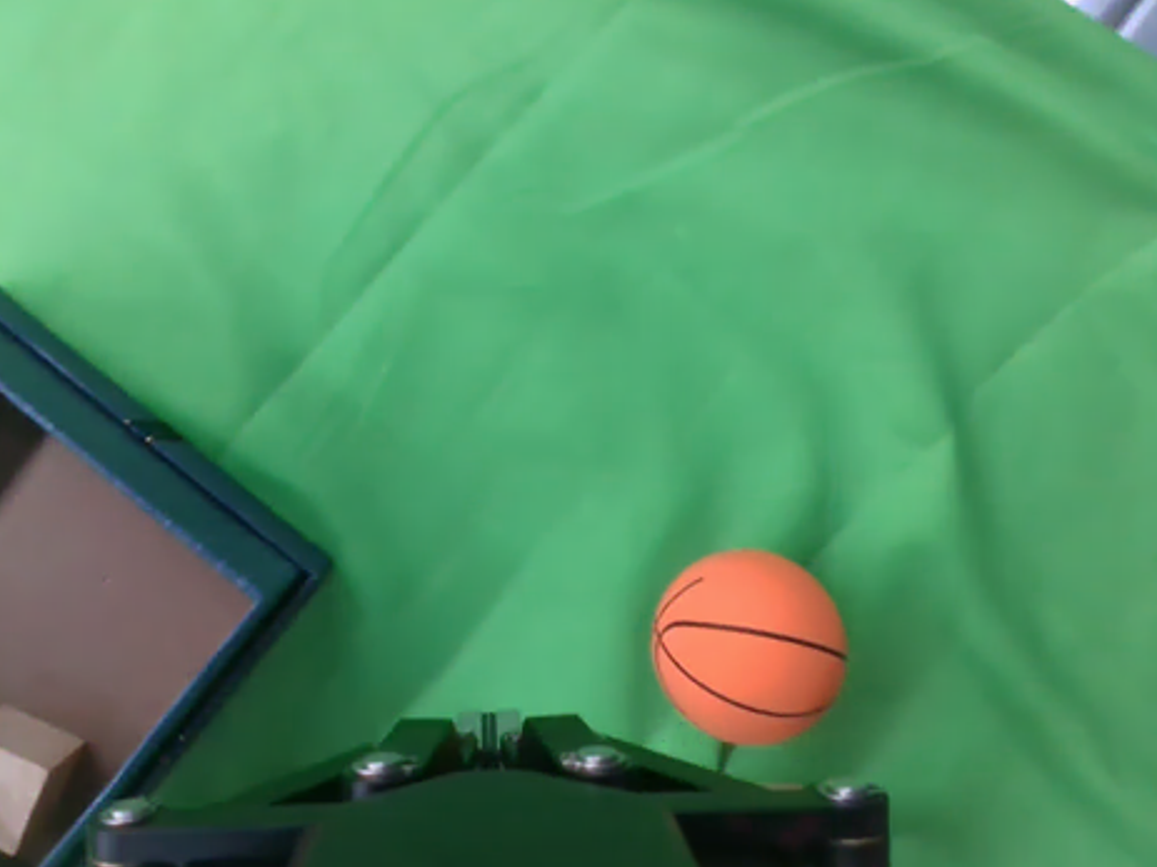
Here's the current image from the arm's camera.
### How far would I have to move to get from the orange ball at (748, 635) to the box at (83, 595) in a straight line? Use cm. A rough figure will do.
22

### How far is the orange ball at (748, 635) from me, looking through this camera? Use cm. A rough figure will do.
34

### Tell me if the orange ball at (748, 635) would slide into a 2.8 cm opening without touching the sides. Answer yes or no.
No

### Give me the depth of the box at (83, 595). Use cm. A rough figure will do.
39

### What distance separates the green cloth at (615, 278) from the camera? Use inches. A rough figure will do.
15

